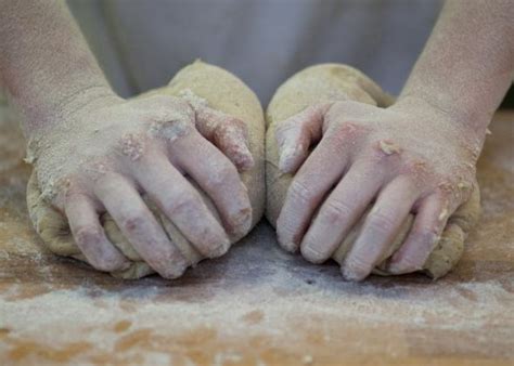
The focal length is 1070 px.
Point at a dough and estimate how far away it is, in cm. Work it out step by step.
Location: (253, 178)
Opposite edges: (55, 253), (257, 100)
Size in pixels = √((257 - 55)² + (253 - 100)²) = 253 px
True size ≈ 17.5 cm
Depth = focal length × true size / size in pixels = 1070 × 17.5 / 253 = 74.0 cm
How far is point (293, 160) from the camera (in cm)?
68.6
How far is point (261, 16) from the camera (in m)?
0.890
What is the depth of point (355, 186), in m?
0.655
